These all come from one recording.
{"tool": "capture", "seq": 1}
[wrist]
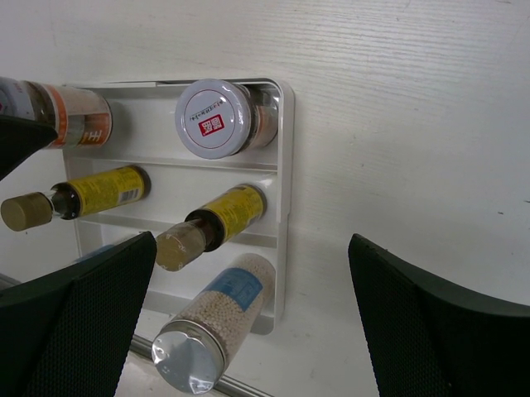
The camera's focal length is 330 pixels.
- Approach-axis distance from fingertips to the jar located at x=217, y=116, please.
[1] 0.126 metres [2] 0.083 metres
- 1
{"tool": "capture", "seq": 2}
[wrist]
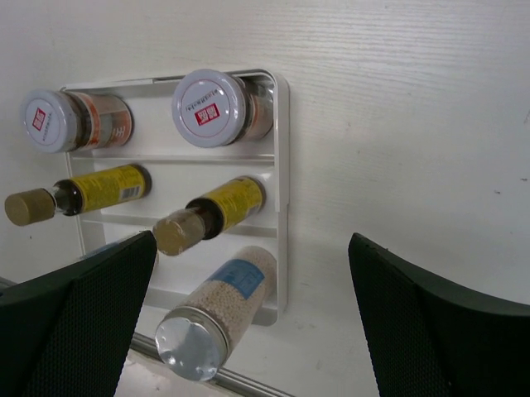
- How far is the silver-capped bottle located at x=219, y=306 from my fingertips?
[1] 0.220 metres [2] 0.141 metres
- 2
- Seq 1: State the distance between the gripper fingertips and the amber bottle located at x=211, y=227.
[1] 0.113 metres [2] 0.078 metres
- 1
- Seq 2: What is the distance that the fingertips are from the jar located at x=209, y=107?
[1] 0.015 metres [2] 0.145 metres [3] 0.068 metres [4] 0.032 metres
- 2
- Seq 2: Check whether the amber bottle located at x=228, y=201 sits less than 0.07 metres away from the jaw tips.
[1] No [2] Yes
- 1
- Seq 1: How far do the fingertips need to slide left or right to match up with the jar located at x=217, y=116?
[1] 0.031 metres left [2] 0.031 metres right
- 1
